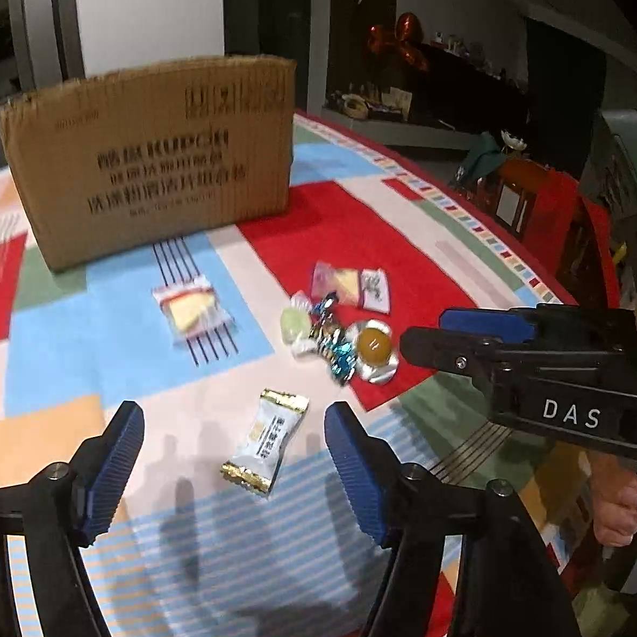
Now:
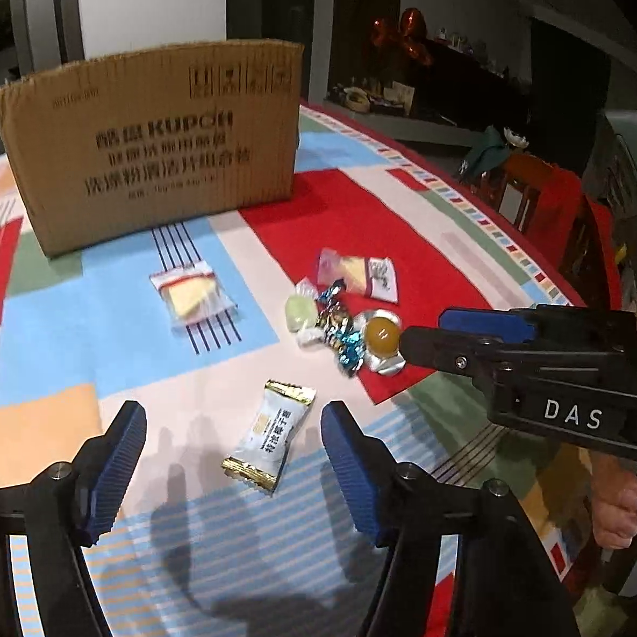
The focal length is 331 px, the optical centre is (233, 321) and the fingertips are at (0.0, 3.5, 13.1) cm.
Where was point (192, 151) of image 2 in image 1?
[190, 169]
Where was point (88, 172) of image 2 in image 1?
[91, 191]
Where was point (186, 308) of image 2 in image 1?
[186, 322]
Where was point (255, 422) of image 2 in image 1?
[251, 430]
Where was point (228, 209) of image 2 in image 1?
[226, 224]
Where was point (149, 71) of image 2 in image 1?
[147, 93]
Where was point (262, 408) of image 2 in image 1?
[258, 416]
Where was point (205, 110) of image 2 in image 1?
[201, 129]
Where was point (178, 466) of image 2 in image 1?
[182, 474]
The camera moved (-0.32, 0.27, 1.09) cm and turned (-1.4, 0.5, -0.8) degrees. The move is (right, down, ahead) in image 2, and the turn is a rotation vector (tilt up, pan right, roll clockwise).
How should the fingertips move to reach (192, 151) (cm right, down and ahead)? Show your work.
Match in image 1: (190, 169)
Lens distortion: too large to triangulate
Depth ≈ 22.8 cm
Right of the camera ≈ -3.1 cm
Down from the camera ≈ -13.0 cm
From the fingertips = (right, down, depth) - fingertips = (-3.1, -13.0, 22.8) - (0.0, 3.5, 13.1) = (-3.1, -16.5, 9.7) cm
Is that point where the fingertips would close? no
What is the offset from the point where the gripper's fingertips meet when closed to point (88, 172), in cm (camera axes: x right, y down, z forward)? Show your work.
Match in image 1: (91, 191)
Lens distortion: too large to triangulate
Depth ≈ 20.8 cm
Right of the camera ≈ -10.5 cm
Down from the camera ≈ -10.9 cm
From the fingertips = (right, down, depth) - fingertips = (-10.5, -10.9, 20.8) - (0.0, 3.5, 13.1) = (-10.5, -14.4, 7.7) cm
Is that point where the fingertips would close? no
